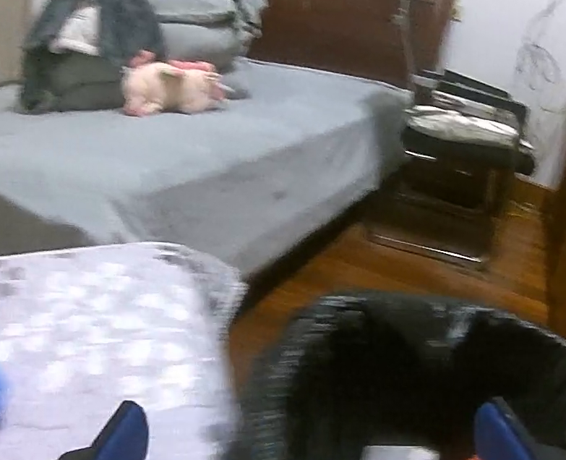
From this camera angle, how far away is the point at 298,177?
118.8 cm

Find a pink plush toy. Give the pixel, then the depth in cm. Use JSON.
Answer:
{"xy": [166, 87], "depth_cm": 119.6}

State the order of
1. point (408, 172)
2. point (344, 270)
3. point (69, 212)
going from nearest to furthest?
1. point (69, 212)
2. point (344, 270)
3. point (408, 172)

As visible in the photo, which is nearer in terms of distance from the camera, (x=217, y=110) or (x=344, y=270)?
(x=217, y=110)

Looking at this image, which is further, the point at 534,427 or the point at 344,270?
the point at 344,270

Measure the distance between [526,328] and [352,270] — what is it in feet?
3.518

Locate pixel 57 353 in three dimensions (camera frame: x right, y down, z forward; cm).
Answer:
(-17.4, 8.9, 29.8)

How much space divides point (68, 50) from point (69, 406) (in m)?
1.318

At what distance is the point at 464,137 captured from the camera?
1.355 m

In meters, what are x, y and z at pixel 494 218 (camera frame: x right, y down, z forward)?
(0.957, -0.068, 1.855)

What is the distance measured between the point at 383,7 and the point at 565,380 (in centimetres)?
229.6

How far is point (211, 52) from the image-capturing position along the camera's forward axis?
1.364m

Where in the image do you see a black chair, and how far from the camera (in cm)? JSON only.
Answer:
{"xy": [464, 147], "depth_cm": 136.5}

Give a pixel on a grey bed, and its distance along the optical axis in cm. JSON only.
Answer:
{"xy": [139, 163], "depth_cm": 79.3}

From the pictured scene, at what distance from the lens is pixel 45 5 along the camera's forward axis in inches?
47.17

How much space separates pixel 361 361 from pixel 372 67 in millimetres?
2226

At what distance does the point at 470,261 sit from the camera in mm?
1507

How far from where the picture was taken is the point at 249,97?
1.508m

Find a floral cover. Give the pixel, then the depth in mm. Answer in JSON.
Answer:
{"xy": [94, 335], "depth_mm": 319}

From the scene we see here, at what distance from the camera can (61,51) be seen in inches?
48.09

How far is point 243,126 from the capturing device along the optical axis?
3.635 feet
